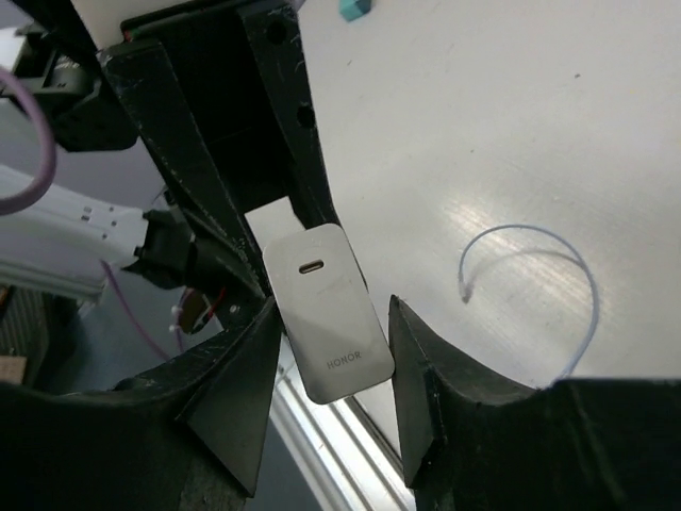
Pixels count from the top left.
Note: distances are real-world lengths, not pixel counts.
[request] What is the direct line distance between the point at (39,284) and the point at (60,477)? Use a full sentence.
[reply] The distance from the point at (39,284) to the point at (60,477) is 85.6 cm.
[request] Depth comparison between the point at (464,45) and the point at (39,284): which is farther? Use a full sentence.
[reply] Comparing the point at (39,284) and the point at (464,45), the more distant object is the point at (39,284).
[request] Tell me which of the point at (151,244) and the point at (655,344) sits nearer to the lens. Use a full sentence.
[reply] Comparing the point at (151,244) with the point at (655,344), the nearer to the camera is the point at (655,344).
